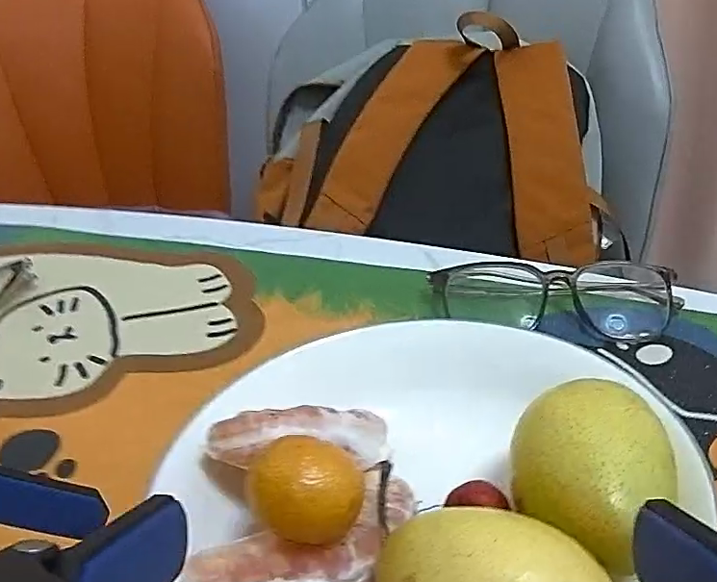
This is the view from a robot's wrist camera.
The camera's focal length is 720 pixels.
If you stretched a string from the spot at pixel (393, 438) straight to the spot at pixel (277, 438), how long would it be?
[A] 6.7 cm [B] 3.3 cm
A
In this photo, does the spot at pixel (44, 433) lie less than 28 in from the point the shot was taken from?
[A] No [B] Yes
B
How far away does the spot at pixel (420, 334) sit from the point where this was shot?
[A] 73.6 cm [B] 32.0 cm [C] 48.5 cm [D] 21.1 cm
B
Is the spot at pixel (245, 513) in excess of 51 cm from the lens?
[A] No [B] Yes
A
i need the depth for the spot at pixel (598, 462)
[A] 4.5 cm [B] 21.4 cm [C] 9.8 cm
B
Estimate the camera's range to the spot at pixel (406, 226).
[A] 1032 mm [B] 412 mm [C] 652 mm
C
